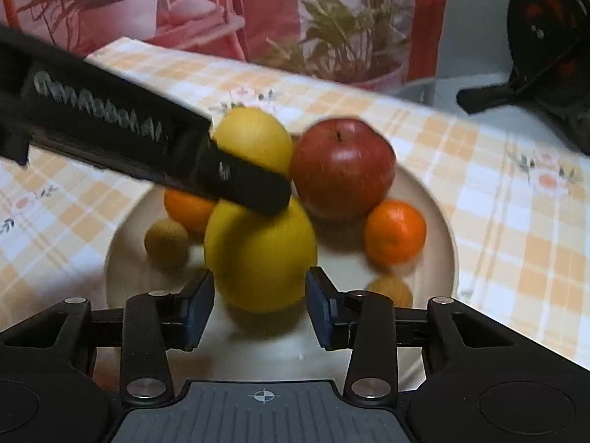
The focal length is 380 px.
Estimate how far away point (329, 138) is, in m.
0.208
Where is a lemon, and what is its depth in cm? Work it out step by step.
Location: (258, 259)
Endpoints: (204, 258), (317, 253)
Apparent size = √((317 − 204)² + (258 − 253)²) = 113 px
Real size ≈ 5.1 cm
Distance = focal length × real size / apparent size = 380 × 5.1 / 113 = 17.2 cm
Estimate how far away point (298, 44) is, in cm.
73.9
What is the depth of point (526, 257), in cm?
19.5
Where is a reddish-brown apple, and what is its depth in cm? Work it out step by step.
Location: (343, 164)
Endpoints: (306, 130), (375, 206)
Apparent size = √((375 − 306)² + (206 − 130)²) = 103 px
Real size ≈ 5.8 cm
Distance = focal length × real size / apparent size = 380 × 5.8 / 103 = 21.4 cm
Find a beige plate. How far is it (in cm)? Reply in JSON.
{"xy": [241, 347], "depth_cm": 18.5}
